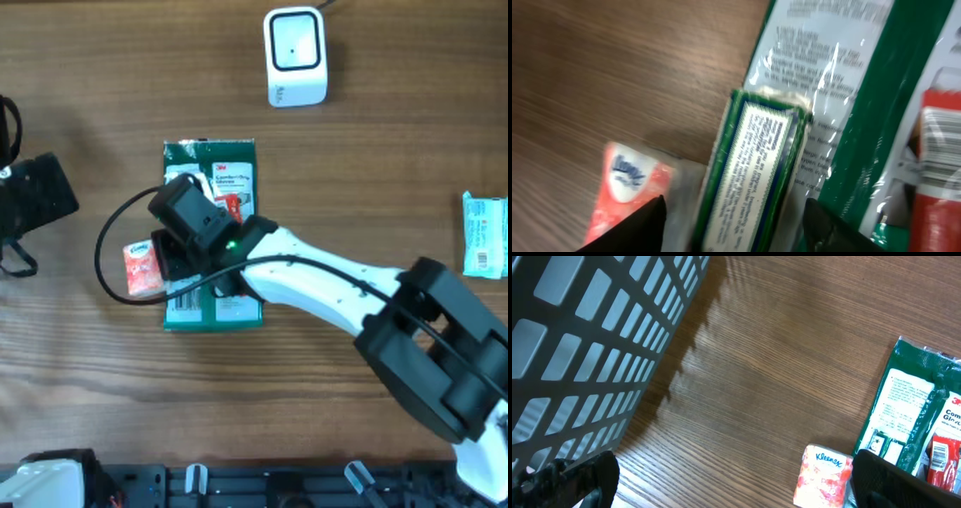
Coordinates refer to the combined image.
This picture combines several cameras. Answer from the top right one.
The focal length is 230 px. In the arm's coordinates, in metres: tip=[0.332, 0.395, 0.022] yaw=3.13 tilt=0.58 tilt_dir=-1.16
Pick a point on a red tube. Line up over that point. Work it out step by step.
Red tube: at (936, 175)
Where the gripper would land: (734, 208)
Error right in the image ~ 0.076 m
Error up in the image ~ 0.016 m
Image right, in the arm's axes = (cos(yaw), sin(yaw)) = (cos(3.13), sin(3.13)) = (-1.000, 0.012)
Image up, in the arm's axes = (-sin(yaw), cos(yaw)) = (-0.012, -1.000)
Move = error right * image right + error up * image up = 0.076 * (-1.000, 0.012) + 0.016 * (-0.012, -1.000) = (-0.076, -0.015) m
Goal = tip + move = (0.332, 0.395) + (-0.076, -0.015) = (0.256, 0.380) m
Length of the move = sqrt((-0.076)**2 + (-0.015)**2) = 0.077 m
Lined up before moving (within 0.02 m)? 0.077 >= 0.02, so no
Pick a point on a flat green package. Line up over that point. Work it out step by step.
Flat green package: at (862, 105)
Where the gripper would land: (734, 208)
Error right in the image ~ 0.054 m
Error up in the image ~ 0.045 m
Image right, in the arm's axes = (cos(yaw), sin(yaw)) = (cos(3.13), sin(3.13)) = (-1.000, 0.012)
Image up, in the arm's axes = (-sin(yaw), cos(yaw)) = (-0.012, -1.000)
Move = error right * image right + error up * image up = 0.054 * (-1.000, 0.012) + 0.045 * (-0.012, -1.000) = (-0.055, -0.044) m
Goal = tip + move = (0.332, 0.395) + (-0.055, -0.044) = (0.277, 0.351) m
Length of the move = sqrt((-0.055)**2 + (-0.044)**2) = 0.070 m
Lined up before moving (within 0.02 m)? 0.070 >= 0.02, so no
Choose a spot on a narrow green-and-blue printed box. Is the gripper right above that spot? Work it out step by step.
Narrow green-and-blue printed box: at (751, 168)
Where the gripper would land: (734, 208)
Error right in the image ~ 0.010 m
Error up in the image ~ 0.018 m
Image right, in the arm's axes = (cos(yaw), sin(yaw)) = (cos(3.13), sin(3.13)) = (-1.000, 0.012)
Image up, in the arm's axes = (-sin(yaw), cos(yaw)) = (-0.012, -1.000)
Move = error right * image right + error up * image up = 0.010 * (-1.000, 0.012) + 0.018 * (-0.012, -1.000) = (-0.010, -0.018) m
Goal = tip + move = (0.332, 0.395) + (-0.010, -0.018) = (0.322, 0.377) m
Length of the move = sqrt((-0.010)**2 + (-0.018)**2) = 0.021 m
Lined up (within 0.02 m)? 0.021 >= 0.02, so no
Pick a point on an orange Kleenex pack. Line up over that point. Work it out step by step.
Orange Kleenex pack: at (621, 185)
Where the gripper would land: (734, 208)
Error right in the image ~ -0.058 m
Error up in the image ~ 0.006 m
Image right, in the arm's axes = (cos(yaw), sin(yaw)) = (cos(3.13), sin(3.13)) = (-1.000, 0.012)
Image up, in the arm's axes = (-sin(yaw), cos(yaw)) = (-0.012, -1.000)
Move = error right * image right + error up * image up = -0.058 * (-1.000, 0.012) + 0.006 * (-0.012, -1.000) = (0.058, -0.007) m
Goal = tip + move = (0.332, 0.395) + (0.058, -0.007) = (0.390, 0.388) m
Length of the move = sqrt(0.058**2 + (-0.007)**2) = 0.058 m
Lined up before moving (within 0.02 m)? 0.058 >= 0.02, so no
